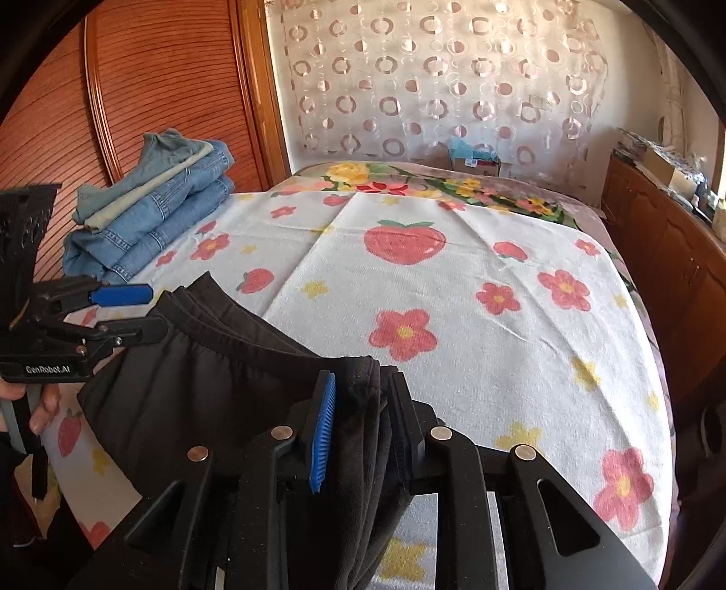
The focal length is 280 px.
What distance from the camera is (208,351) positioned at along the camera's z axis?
16.1 centimetres

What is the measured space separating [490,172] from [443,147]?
37.8 cm

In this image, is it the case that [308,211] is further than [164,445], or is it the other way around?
[308,211]

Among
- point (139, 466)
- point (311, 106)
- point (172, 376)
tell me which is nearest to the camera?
point (139, 466)

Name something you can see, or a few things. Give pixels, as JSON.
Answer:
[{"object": "wooden wardrobe", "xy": [158, 77]}]

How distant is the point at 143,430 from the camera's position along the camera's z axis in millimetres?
124

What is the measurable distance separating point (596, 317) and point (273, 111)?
2.303 m

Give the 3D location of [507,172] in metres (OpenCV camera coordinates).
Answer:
(0.952, -0.890, 1.498)

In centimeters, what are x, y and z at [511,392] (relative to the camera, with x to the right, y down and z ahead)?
(8.9, 4.7, 14.5)

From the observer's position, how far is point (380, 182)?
3.547 feet

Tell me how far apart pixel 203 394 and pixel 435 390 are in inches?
5.22

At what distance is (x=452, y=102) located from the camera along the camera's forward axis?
1361mm

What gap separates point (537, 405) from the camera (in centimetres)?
13.6

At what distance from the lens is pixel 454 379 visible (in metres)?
0.158

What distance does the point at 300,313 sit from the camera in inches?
8.44

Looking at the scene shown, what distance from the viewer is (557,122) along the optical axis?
3.691 feet

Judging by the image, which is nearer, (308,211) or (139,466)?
(139,466)

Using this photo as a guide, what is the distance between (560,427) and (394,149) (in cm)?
198.6
